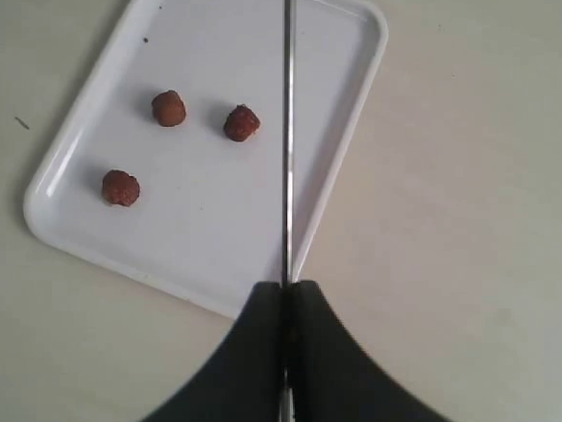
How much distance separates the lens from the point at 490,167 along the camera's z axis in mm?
351

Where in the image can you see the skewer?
[287, 128]

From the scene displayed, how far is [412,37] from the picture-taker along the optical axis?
370 mm

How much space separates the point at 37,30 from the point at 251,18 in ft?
0.533

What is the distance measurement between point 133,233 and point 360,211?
0.160 metres

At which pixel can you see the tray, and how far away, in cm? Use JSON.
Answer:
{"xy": [329, 60], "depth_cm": 36.2}

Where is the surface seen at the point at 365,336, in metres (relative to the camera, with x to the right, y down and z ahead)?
(0.057, 0.084, 0.323)

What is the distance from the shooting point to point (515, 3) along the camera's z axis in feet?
1.246

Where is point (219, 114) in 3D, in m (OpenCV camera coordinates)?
(-0.046, -0.071, 0.348)

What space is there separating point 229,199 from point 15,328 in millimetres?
160

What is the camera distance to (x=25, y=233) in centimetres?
32.6

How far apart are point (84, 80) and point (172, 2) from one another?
92 millimetres

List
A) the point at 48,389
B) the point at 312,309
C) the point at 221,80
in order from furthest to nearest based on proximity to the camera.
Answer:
1. the point at 221,80
2. the point at 48,389
3. the point at 312,309

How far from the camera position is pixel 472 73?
0.366 metres

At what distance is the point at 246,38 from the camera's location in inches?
14.26

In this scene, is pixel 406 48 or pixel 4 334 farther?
pixel 406 48

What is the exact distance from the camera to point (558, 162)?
35.4 centimetres

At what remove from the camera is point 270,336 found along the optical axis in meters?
0.090

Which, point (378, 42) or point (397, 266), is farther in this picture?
point (378, 42)
